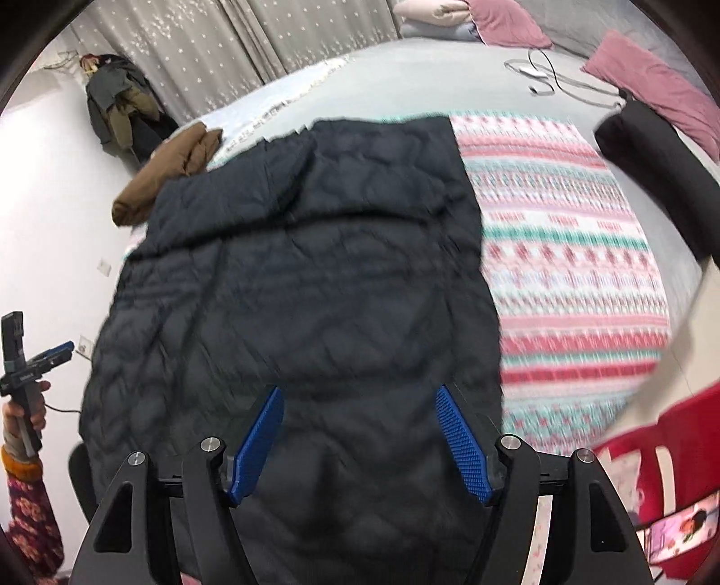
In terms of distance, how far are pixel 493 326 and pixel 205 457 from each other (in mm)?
187

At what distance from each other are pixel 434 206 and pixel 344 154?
14.4cm

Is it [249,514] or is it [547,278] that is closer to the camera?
[249,514]

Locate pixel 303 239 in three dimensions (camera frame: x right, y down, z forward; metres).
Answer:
(-0.058, -0.077, 0.268)

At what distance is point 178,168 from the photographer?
17.11 inches

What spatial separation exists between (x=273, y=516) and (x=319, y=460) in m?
0.06

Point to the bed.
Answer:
(405, 67)

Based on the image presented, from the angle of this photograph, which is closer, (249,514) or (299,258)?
(249,514)

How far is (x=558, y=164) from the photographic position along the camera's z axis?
25.6cm

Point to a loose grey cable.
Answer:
(540, 76)

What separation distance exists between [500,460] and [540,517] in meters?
0.14

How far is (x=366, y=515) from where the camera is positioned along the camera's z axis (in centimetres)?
13.5

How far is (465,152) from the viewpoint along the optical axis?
30.3 cm

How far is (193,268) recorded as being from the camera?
301 millimetres

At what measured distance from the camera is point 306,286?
24.0 cm

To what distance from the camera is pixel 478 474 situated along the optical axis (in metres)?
0.07

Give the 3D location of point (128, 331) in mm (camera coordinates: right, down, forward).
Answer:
(-295, 21, 260)

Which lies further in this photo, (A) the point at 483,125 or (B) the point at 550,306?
(A) the point at 483,125

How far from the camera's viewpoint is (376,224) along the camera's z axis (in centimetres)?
25.1
